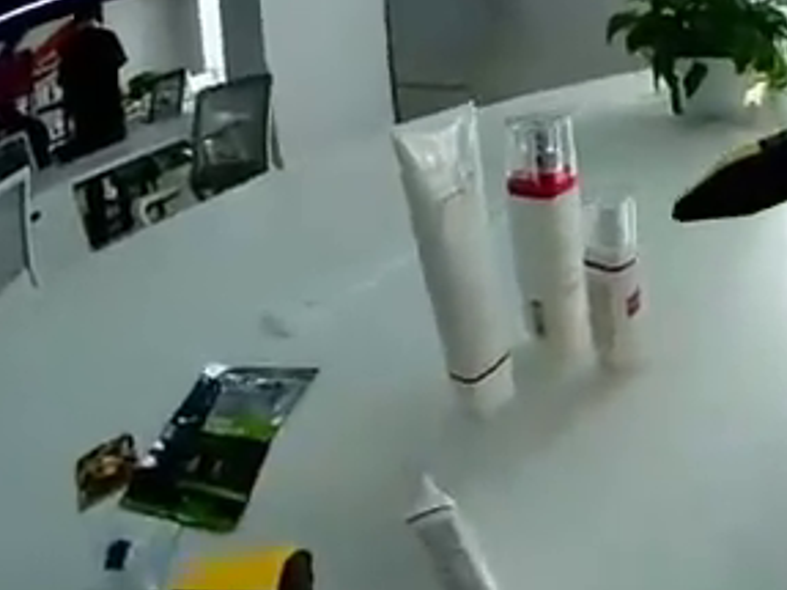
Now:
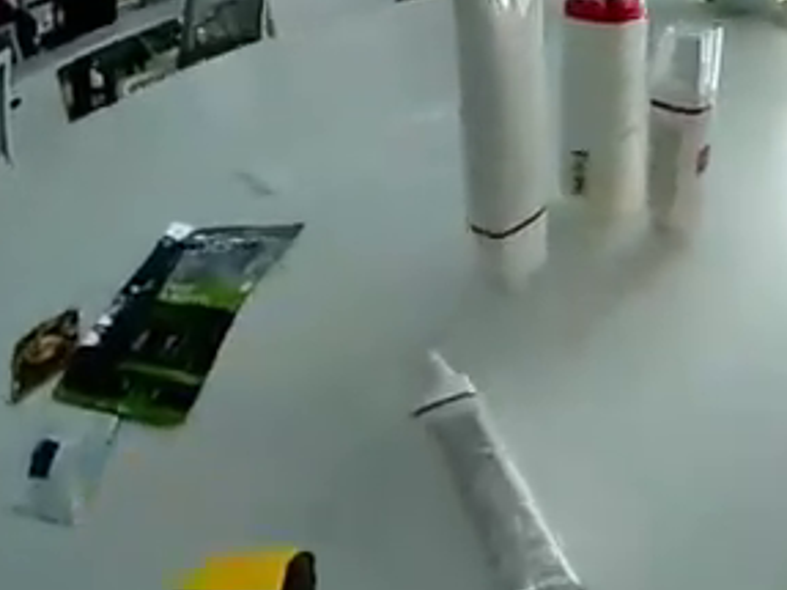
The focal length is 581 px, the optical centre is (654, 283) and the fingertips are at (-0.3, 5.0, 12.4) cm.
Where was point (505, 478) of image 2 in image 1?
[471, 564]
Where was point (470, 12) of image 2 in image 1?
[421, 212]
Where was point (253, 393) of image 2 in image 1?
[286, 506]
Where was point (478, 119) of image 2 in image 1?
[439, 293]
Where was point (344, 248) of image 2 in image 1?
[352, 388]
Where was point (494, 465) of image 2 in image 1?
[464, 555]
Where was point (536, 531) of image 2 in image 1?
out of view
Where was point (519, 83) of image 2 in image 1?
[468, 265]
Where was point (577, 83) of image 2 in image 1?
[525, 249]
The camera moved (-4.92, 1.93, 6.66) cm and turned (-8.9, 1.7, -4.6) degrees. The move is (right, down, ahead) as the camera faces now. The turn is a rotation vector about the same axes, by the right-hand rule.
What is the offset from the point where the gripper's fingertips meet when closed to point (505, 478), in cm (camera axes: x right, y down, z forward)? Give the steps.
In image 1: (471, 564)
Lens distortion: too large to triangulate
Depth: about 16.8 cm
Right of the camera: about -4.6 cm
Down from the camera: about 6.0 cm
Offset = (right, down, depth) - fingertips = (-4.6, 6.0, 16.8) - (-0.3, 5.0, 12.4) = (-4.3, 1.0, 4.4) cm
Between the fingers? no
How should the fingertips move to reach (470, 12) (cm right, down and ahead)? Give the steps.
In image 1: (421, 212)
Lens distortion: too large to triangulate
Depth: about 19.9 cm
Right of the camera: about -7.1 cm
Down from the camera: about -10.5 cm
Offset = (right, down, depth) - fingertips = (-7.1, -10.5, 19.9) - (-0.3, 5.0, 12.4) = (-6.8, -15.5, 7.5) cm
Between the fingers? no
